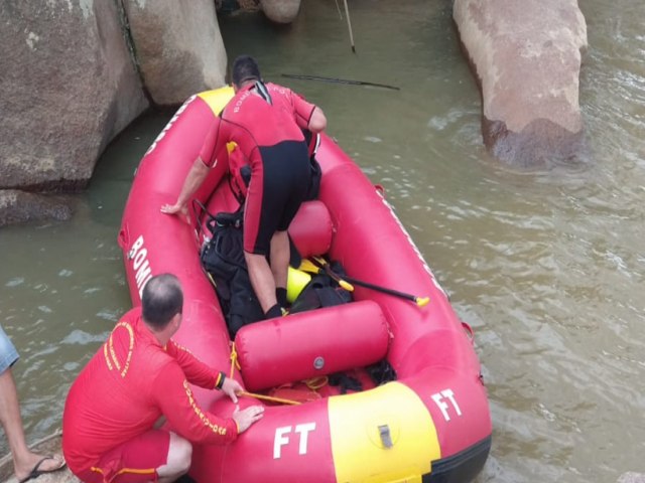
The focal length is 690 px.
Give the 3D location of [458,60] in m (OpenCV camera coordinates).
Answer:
(1.31, -1.75, 6.72)

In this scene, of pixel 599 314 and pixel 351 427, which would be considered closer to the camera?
pixel 351 427

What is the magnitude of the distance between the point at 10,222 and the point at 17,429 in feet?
7.04

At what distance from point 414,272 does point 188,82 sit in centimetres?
316

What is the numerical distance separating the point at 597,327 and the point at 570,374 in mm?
419

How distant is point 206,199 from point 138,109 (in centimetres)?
180

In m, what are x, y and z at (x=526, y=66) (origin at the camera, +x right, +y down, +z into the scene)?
(1.64, -1.40, 5.58)

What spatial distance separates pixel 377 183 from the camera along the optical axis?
16.6ft

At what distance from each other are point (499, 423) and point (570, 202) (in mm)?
2083

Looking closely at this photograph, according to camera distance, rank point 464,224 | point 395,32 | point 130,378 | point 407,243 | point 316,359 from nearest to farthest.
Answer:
point 130,378
point 316,359
point 407,243
point 464,224
point 395,32

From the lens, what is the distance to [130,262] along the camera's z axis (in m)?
3.68

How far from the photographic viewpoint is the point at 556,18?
5957 mm

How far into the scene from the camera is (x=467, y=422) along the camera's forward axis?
269 cm

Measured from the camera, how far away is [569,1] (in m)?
6.19

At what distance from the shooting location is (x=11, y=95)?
4535 millimetres

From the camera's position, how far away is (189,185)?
3643 millimetres

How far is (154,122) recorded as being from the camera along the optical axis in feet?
18.8

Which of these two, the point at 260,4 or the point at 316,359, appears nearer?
the point at 316,359

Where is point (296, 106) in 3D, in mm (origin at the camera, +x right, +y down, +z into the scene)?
(-133, -703, 3602)

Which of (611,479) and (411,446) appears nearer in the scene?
(411,446)

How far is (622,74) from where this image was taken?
255 inches

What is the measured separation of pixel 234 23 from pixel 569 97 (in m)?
3.77

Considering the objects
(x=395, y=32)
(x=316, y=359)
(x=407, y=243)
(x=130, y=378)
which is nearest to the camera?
(x=130, y=378)
